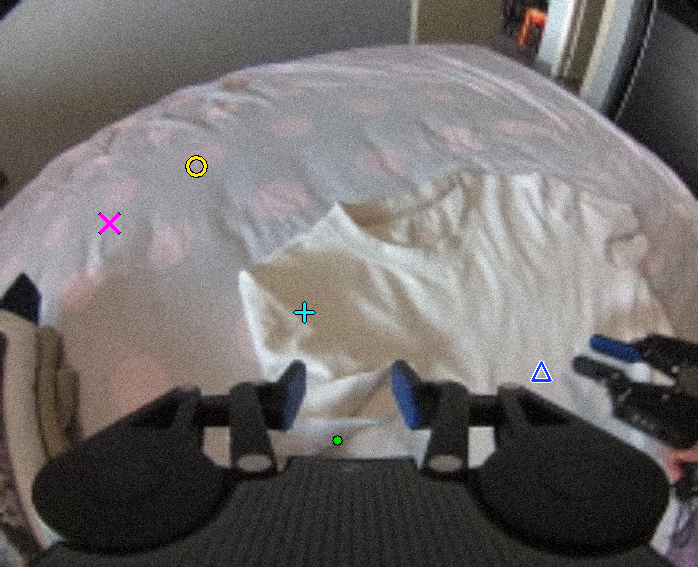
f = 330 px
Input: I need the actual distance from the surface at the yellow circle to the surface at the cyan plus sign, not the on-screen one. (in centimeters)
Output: distance from the surface at the yellow circle to the surface at the cyan plus sign is roughly 32.3 centimetres
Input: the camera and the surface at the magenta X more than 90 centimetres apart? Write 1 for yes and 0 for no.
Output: 0
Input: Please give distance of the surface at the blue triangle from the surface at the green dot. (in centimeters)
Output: The Euclidean distance from the surface at the blue triangle to the surface at the green dot measures 20.3 centimetres.
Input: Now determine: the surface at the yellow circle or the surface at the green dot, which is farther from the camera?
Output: Comparing how far the surface at the yellow circle and the surface at the green dot are from the camera, the farther is the surface at the yellow circle.
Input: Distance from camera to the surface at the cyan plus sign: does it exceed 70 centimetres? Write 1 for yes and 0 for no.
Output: 0
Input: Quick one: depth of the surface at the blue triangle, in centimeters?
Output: The surface at the blue triangle has a depth from the camera of 27.0 centimetres.
